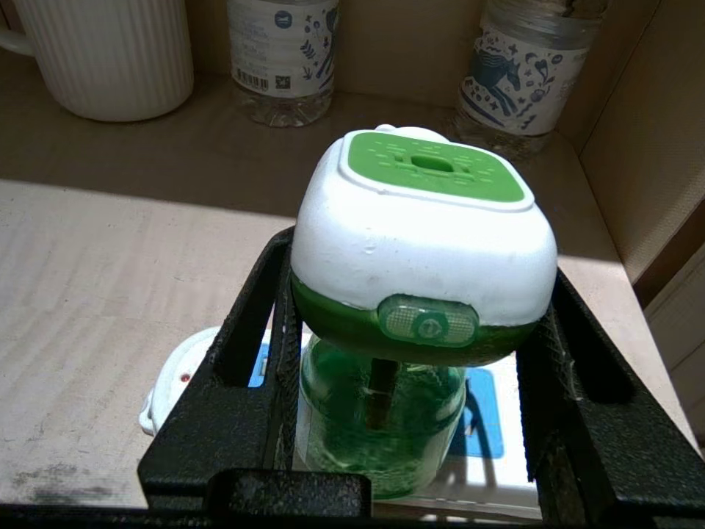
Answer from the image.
Where along the depth axis is the spot at x=247, y=56, counting from the camera?
Measured from the camera, the spot at x=247, y=56 is 0.283 meters away.
Between the spot at x=554, y=175 and the spot at x=568, y=245, what's the distance?
The real-world distance between the spot at x=554, y=175 and the spot at x=568, y=245 is approximately 0.070 meters.
In this picture, how far from the camera is the spot at x=291, y=45?
The camera sees the spot at x=291, y=45 at a depth of 0.271 meters.
